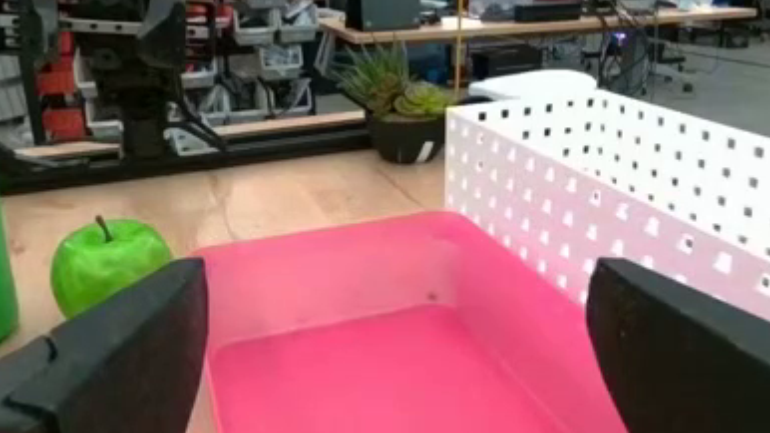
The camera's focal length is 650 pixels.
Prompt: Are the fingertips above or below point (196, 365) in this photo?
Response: Above.

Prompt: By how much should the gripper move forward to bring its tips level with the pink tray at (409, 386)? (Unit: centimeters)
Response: 21.2 centimeters.

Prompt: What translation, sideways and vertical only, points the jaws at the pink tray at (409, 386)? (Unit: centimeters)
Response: 3.3 centimeters to the right and 19.3 centimeters down.

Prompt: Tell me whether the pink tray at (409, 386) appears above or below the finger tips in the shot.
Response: Below.

